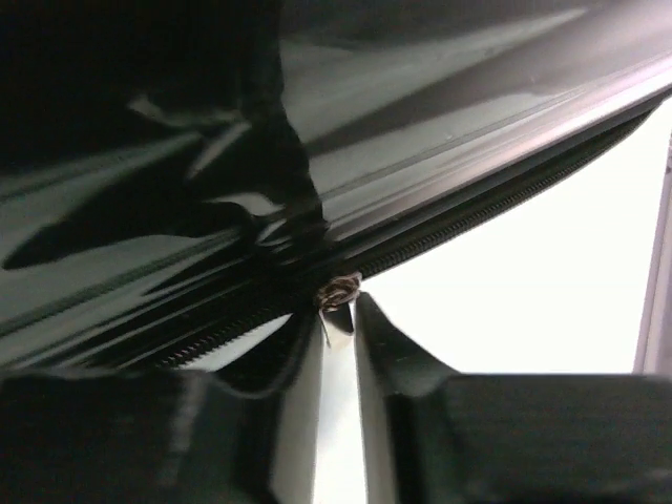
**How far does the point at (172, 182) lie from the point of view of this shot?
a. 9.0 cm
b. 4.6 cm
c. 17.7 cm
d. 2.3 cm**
a

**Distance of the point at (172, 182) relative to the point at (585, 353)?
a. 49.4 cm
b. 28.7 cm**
b

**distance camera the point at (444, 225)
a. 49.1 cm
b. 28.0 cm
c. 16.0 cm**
c

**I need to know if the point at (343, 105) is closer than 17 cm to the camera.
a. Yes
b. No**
a

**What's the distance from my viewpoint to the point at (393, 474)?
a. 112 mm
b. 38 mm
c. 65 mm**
c

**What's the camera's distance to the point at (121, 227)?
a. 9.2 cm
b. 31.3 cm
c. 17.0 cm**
a

